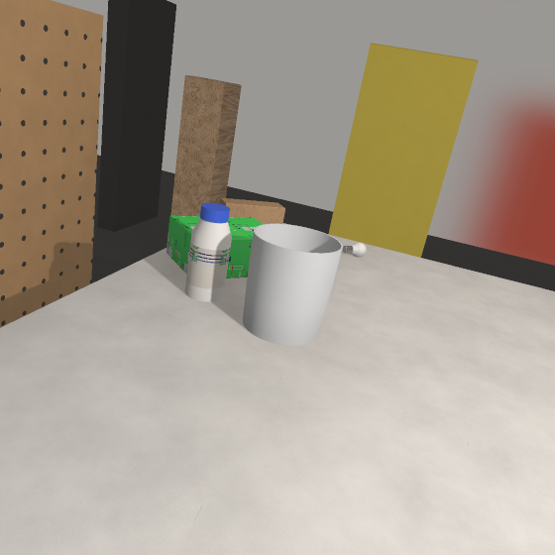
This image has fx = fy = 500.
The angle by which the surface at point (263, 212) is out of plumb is 0°.
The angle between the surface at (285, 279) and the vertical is 2°.
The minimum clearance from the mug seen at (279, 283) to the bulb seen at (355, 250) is 22.5 cm.
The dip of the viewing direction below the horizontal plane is 21°.
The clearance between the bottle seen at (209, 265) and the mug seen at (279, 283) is 3.6 cm.
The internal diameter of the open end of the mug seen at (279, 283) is 8.3 cm.
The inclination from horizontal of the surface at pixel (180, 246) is 90°.
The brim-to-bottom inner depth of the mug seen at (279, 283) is 8.9 cm.
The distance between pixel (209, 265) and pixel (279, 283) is 10.1 cm.
